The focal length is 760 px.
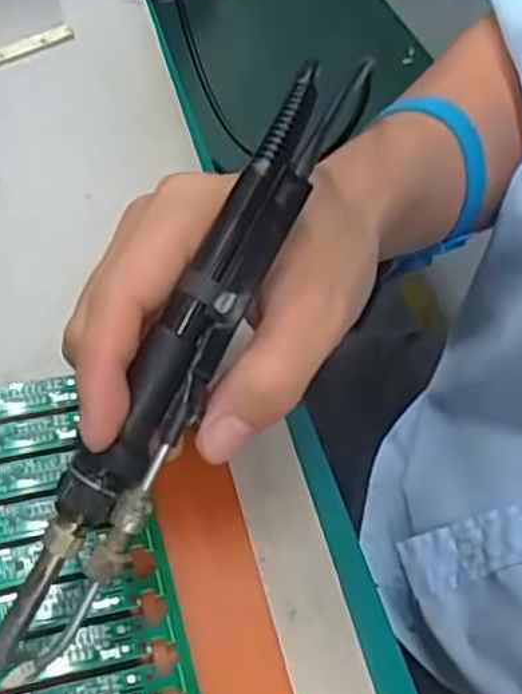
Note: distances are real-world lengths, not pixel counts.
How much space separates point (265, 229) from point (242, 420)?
0.191 feet

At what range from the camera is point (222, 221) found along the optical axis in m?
0.23

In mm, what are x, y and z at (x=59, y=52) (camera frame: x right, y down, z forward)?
(-113, -162, 416)

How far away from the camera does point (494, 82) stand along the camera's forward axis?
379 millimetres

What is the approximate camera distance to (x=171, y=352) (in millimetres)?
229

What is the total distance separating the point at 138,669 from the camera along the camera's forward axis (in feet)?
0.83

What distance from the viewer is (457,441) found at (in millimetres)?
409

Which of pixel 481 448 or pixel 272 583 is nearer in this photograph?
pixel 272 583

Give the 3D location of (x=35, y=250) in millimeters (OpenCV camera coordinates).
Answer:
(-109, -46, 354)

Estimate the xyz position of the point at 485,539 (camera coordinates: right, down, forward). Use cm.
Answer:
(10.2, 9.1, 36.7)

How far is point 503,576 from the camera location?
34.8 cm

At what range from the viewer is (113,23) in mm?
439

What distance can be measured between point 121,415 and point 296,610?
0.11 metres

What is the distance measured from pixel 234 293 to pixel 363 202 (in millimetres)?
79

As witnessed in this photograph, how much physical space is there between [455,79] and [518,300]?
11.2cm

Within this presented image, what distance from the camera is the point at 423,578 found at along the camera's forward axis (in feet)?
1.30

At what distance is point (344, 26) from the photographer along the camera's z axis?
95.0 centimetres

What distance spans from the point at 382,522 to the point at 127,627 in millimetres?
276

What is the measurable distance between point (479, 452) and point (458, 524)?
37 millimetres
